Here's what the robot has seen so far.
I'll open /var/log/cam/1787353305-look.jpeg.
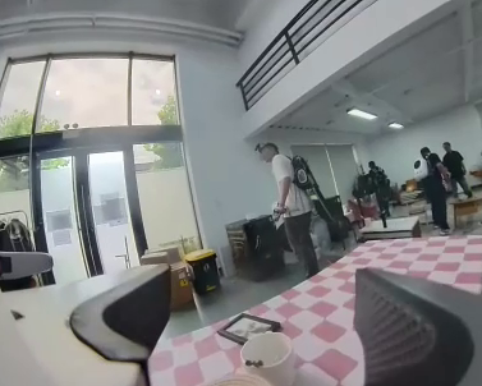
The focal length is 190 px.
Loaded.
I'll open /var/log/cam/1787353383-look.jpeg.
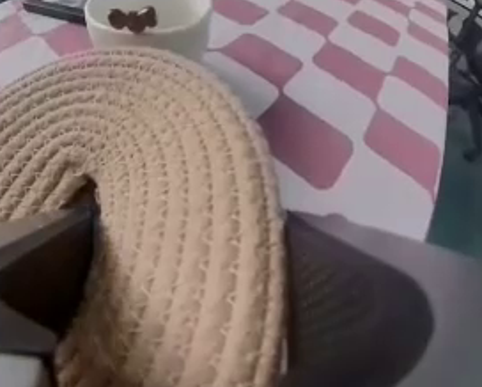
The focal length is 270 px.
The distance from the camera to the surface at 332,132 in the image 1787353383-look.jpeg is 0.25 m.
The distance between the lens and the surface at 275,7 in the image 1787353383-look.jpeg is 0.32 m.
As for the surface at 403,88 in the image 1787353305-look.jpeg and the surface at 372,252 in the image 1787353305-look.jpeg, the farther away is the surface at 403,88 in the image 1787353305-look.jpeg.
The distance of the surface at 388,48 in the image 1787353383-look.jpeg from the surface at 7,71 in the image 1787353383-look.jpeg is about 0.49 m.
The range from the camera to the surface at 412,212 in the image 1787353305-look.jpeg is 3.30 m.
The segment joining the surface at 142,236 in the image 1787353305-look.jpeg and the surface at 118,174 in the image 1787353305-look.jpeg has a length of 1.09 m.
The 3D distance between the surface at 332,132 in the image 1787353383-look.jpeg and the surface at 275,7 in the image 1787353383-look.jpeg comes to 0.22 m.
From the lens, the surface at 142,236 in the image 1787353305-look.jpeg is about 2.94 m away.
